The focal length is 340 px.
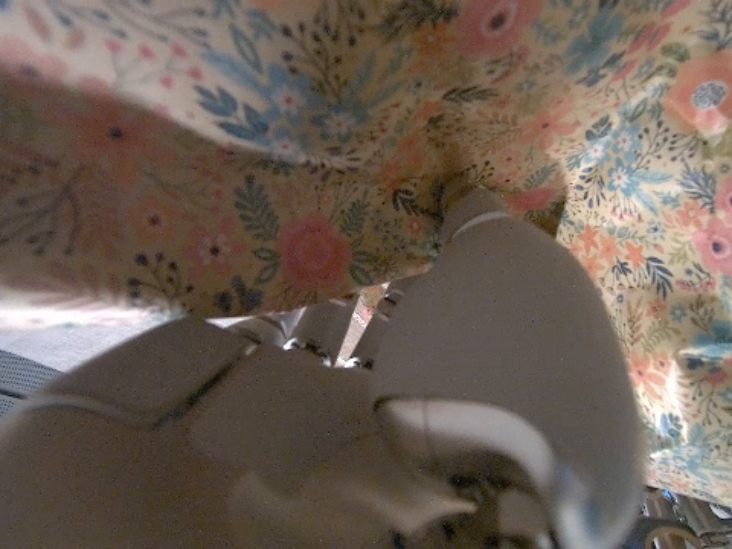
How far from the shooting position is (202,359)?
68 mm

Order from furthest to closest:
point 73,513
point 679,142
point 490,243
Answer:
point 679,142 > point 490,243 > point 73,513

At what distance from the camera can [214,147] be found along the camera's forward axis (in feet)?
0.31

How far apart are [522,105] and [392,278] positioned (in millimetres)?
63

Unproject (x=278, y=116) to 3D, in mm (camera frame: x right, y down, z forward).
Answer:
(-21, -37, 91)

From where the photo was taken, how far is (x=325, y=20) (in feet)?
0.23

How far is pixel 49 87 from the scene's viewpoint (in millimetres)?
78

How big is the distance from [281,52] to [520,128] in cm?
7.2

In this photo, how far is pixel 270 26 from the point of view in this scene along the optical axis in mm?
72

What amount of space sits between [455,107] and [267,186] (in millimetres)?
57

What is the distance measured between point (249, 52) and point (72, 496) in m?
0.08

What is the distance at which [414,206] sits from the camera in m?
0.12

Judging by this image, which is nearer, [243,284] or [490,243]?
[490,243]

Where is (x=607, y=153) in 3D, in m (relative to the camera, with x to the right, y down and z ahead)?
(0.083, -0.038, 0.107)

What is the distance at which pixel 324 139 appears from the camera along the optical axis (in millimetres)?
98

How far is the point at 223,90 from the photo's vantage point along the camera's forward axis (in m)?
0.08

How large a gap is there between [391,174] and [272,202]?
0.04 meters

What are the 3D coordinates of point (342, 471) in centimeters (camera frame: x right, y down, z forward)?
(-0.4, 3.0, 5.5)

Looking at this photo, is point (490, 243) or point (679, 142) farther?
point (679, 142)

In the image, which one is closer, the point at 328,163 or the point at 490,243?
the point at 490,243

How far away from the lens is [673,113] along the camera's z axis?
3.54 inches

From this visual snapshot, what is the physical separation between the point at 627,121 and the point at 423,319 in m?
0.10

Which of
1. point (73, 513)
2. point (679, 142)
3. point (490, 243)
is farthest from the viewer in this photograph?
point (679, 142)
